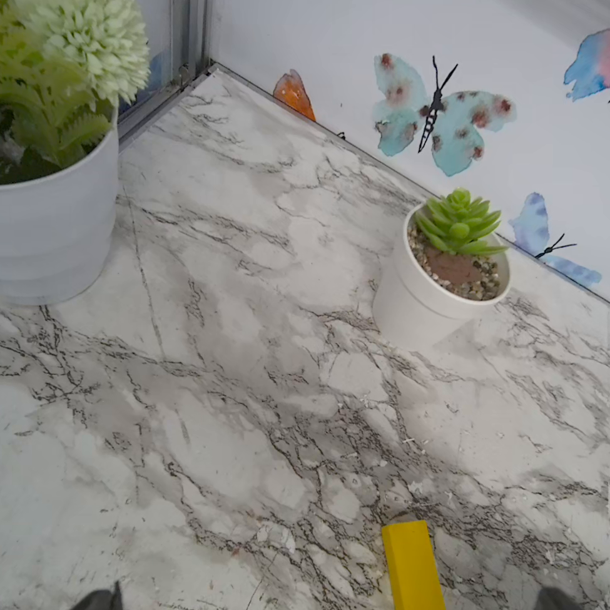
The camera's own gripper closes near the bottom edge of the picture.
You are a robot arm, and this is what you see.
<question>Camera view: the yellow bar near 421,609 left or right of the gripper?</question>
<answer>Right, as far as I can tell.</answer>
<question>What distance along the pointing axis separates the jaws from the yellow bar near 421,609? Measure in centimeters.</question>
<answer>11 centimeters ahead.</answer>
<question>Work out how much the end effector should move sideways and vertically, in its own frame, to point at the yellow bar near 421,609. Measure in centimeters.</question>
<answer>Go 7 centimeters to the right and 16 centimeters down.</answer>
